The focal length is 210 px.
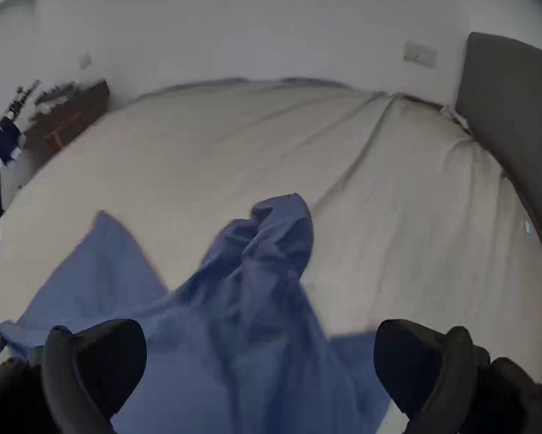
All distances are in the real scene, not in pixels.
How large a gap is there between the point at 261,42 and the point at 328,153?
85.6 centimetres

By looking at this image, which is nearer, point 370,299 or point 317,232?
point 370,299

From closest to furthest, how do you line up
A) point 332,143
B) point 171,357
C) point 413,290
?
point 171,357, point 413,290, point 332,143

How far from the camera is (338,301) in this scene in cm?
20.2

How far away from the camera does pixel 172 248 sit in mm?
258

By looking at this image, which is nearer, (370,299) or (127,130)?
(370,299)

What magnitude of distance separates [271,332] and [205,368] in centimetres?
7.4

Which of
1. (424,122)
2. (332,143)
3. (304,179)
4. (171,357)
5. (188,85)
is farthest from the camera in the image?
(188,85)

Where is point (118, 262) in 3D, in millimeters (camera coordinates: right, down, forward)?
(-217, 63, 239)

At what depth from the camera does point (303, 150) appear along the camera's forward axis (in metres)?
0.401

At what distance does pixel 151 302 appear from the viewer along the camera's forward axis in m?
0.201

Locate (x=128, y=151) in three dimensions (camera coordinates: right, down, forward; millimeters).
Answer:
(-403, -193, 482)

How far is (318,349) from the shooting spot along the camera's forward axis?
0.167m

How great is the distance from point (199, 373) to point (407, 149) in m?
0.557

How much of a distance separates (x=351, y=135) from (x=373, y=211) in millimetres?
244

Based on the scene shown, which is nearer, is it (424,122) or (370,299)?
(370,299)

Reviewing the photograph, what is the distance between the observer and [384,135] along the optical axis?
448 millimetres

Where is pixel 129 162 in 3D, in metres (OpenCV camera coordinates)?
(-0.360, -0.145, 0.437)

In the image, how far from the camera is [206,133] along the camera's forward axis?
0.487 meters

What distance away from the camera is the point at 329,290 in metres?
0.212

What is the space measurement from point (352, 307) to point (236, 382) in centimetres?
14.0

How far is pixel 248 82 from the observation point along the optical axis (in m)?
0.878

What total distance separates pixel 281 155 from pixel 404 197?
0.780 feet
